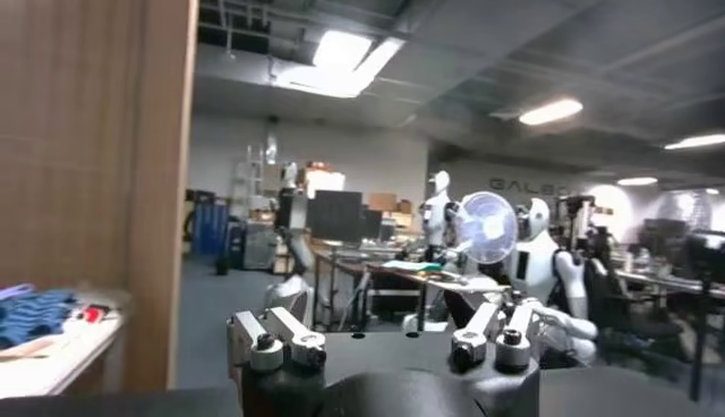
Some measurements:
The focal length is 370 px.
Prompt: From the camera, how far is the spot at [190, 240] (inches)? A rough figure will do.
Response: Close to 292 inches.

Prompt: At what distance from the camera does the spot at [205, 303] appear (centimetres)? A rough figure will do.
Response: Roughly 405 centimetres from the viewpoint.

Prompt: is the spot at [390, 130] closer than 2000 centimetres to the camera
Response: Yep.

